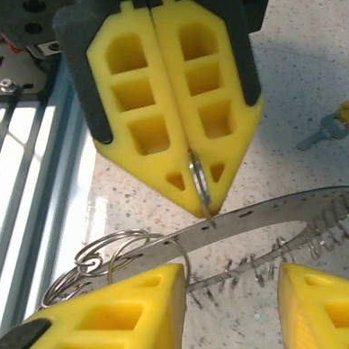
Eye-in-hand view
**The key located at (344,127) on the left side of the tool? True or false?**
False

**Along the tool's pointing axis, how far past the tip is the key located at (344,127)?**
22.2 cm.

